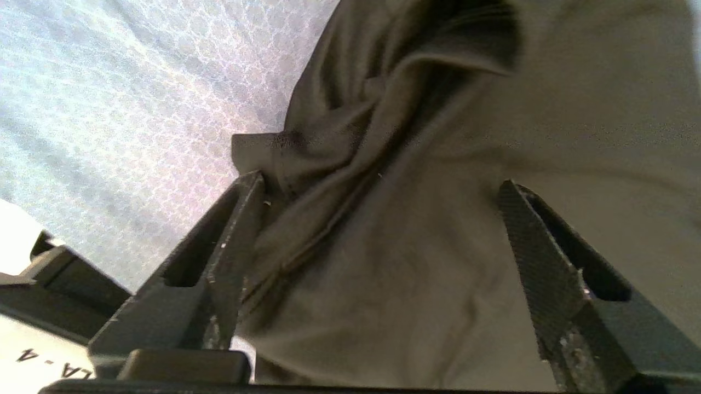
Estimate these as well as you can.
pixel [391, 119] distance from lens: 4.6 in
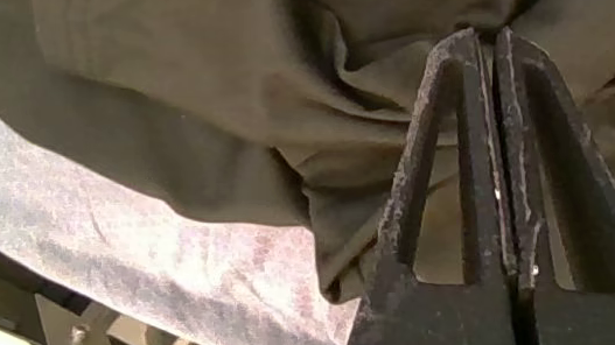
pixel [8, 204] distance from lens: 14.4 in
